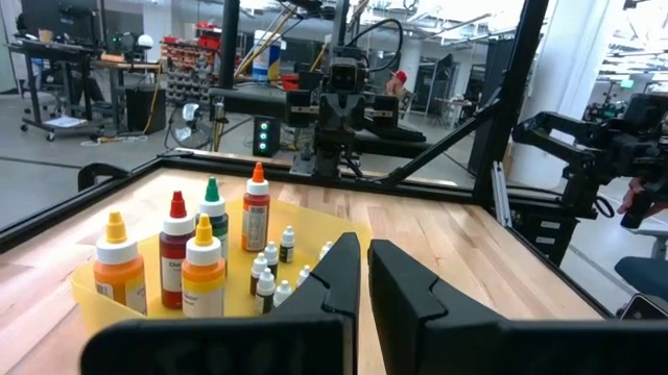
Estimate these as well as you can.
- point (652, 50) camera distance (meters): 3.3
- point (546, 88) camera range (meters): 3.4
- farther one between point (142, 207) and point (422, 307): point (142, 207)
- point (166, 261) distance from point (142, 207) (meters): 0.3
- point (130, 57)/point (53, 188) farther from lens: point (130, 57)
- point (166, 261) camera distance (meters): 0.3
